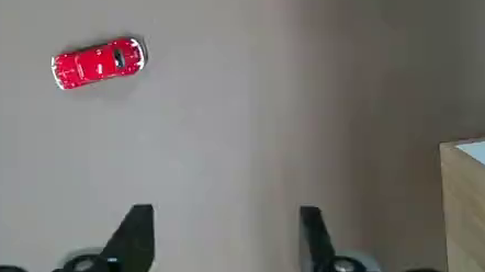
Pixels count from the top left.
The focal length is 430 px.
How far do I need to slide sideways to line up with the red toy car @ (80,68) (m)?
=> Left: 0.206 m.
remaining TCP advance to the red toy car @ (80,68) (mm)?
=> Approximately 369 mm.
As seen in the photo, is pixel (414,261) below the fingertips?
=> Yes.
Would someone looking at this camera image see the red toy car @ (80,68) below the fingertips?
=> No.
